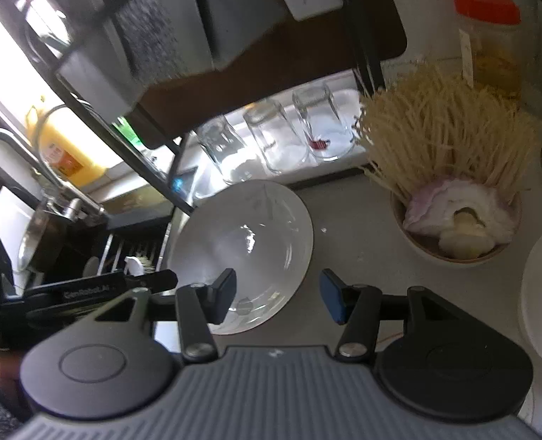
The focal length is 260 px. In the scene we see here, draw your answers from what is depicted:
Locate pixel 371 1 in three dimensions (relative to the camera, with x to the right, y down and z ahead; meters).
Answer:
(0.105, -0.230, 0.189)

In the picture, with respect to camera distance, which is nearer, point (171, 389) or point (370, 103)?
point (171, 389)

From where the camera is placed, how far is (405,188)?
6.82 inches

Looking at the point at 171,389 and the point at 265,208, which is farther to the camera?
the point at 265,208

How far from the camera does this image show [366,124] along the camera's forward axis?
18.9 centimetres

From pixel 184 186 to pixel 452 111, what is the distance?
41.2 cm

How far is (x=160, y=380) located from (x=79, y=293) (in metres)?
0.18

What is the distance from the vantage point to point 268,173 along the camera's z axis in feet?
1.13

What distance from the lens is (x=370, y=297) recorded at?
84 millimetres

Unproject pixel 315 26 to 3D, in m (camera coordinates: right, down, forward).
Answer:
(0.041, -0.184, 0.198)

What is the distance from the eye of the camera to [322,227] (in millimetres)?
283

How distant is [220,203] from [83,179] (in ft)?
1.65

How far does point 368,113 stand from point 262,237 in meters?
0.19

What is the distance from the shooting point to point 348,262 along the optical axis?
251 millimetres

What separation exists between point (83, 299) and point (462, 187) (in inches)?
11.47

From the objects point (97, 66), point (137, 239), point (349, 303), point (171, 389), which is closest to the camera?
point (171, 389)

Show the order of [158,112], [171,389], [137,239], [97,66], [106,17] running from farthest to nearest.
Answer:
1. [137,239]
2. [158,112]
3. [97,66]
4. [106,17]
5. [171,389]

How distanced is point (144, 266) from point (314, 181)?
0.36m

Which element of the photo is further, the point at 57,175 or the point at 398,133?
the point at 57,175

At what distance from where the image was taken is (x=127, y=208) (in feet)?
1.70

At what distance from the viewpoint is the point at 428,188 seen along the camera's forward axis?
0.15 meters

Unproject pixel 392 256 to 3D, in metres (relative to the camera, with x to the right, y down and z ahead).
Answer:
(0.117, 0.036, 0.232)

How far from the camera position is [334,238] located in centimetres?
27.1
